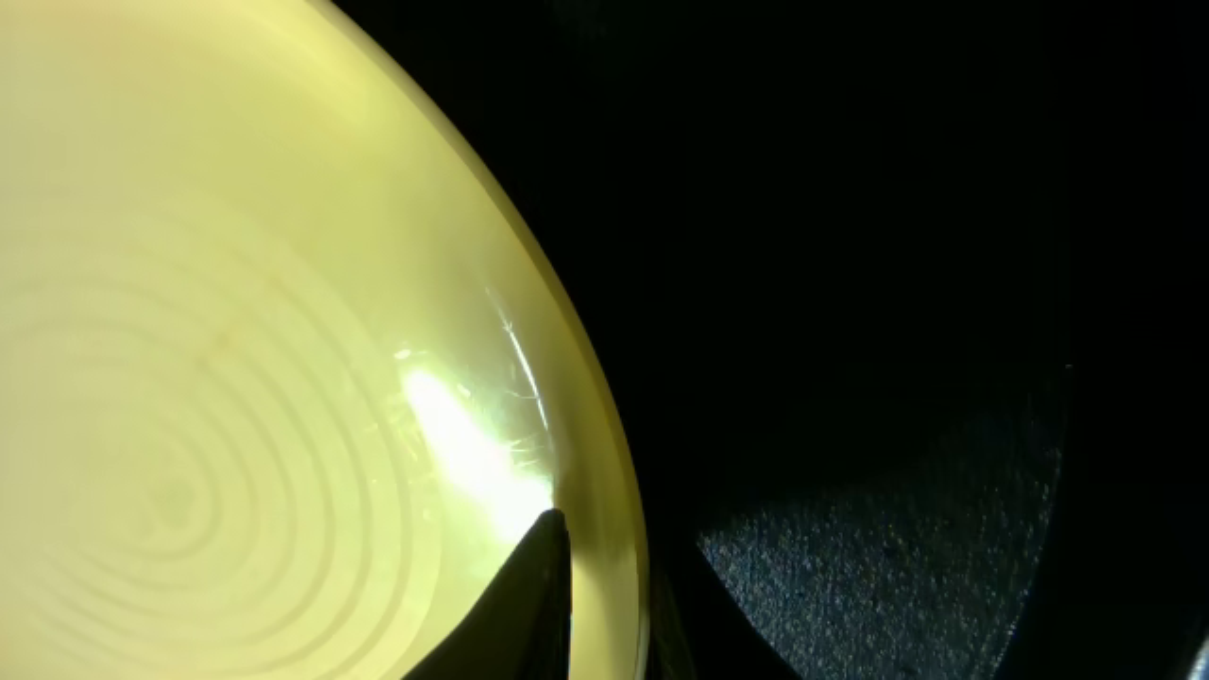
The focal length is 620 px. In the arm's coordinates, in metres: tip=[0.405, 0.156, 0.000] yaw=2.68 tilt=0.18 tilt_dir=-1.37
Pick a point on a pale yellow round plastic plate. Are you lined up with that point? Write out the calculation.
Pale yellow round plastic plate: at (248, 378)
Spot straight below the gripper: (599, 555)
Error right in the picture ≈ -0.062 m
Error up in the picture ≈ 0.024 m
Picture right, in the arm's axes = (cos(yaw), sin(yaw)) = (cos(2.68), sin(2.68)) = (-0.895, 0.445)
Picture up, in the arm's axes = (-sin(yaw), cos(yaw)) = (-0.445, -0.895)
Move = error right × picture right + error up × picture up = -0.062 × (-0.895, 0.445) + 0.024 × (-0.445, -0.895) = (0.045, -0.049) m
Goal = tip + move = (0.405, 0.156) + (0.045, -0.049) = (0.450, 0.107) m
Distance to move = √(0.045² + (-0.049)²) = 0.067 m
Lined up (within 0.02 m)? 0.067 ≥ 0.02, so no
